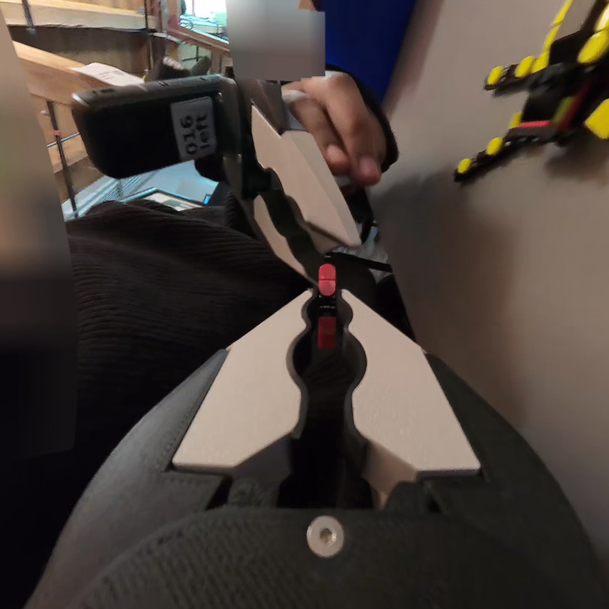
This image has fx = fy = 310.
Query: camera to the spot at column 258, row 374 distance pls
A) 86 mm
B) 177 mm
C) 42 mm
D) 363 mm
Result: A) 86 mm
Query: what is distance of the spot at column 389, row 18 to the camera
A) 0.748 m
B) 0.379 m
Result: B) 0.379 m
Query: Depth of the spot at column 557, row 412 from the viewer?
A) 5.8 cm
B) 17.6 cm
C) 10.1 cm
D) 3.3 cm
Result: C) 10.1 cm
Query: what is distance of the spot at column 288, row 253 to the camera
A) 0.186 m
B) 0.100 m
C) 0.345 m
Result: A) 0.186 m
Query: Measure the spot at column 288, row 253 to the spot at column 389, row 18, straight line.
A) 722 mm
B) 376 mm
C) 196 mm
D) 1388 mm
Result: B) 376 mm
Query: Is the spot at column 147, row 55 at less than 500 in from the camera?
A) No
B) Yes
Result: B) Yes
